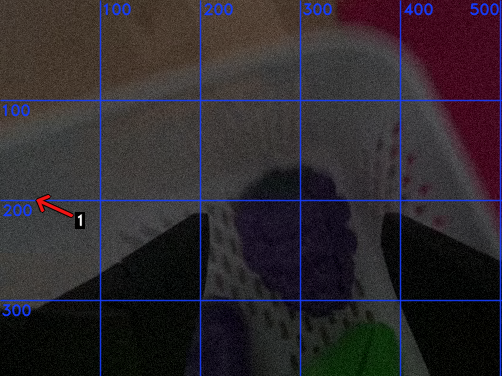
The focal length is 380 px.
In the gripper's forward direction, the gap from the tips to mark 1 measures 2.9 cm.
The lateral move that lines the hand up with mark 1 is 9.3 cm to the left.
